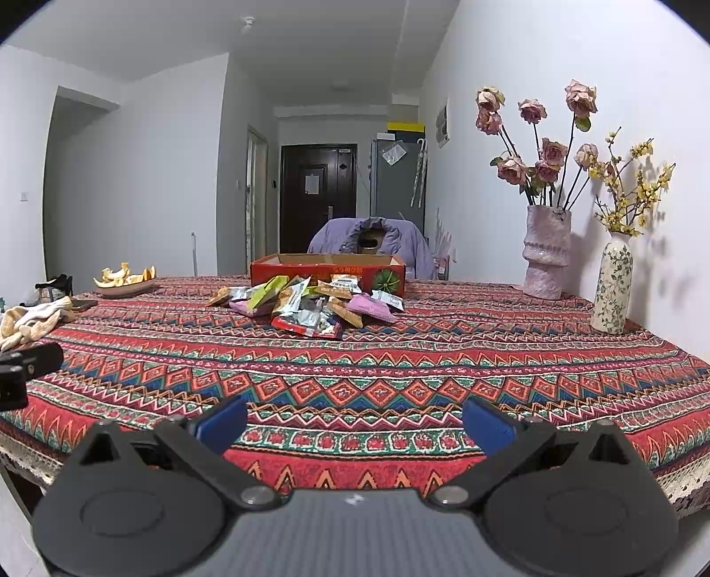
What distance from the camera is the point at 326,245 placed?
1.544 metres

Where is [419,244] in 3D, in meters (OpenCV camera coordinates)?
(0.291, -0.355, 1.492)

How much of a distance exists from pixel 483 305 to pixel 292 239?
4.744m

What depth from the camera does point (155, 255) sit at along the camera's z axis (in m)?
2.883

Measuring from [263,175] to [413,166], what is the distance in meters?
2.183

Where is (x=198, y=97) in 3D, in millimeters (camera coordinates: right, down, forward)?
(-1559, -2196, 2413)

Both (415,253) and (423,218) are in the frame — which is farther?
(423,218)

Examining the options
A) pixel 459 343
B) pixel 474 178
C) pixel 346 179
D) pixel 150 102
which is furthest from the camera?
pixel 346 179

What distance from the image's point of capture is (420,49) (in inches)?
86.54

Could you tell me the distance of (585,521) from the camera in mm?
39

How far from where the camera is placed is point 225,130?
2.675 metres

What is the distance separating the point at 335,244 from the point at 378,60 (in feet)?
8.486

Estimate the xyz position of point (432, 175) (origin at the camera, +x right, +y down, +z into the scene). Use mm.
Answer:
(690, -1323, 2746)

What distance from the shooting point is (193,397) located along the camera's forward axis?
0.924 ft

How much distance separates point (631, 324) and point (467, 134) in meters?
1.651

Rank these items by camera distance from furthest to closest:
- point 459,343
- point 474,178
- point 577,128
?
point 474,178 > point 577,128 > point 459,343

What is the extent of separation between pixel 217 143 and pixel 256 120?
1.248 m

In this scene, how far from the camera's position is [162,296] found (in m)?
0.677

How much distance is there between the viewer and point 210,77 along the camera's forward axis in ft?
7.711

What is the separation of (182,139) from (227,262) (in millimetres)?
1386

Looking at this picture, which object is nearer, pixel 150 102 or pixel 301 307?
pixel 301 307

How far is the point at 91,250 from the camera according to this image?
9.364 ft

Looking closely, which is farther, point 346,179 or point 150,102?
point 346,179
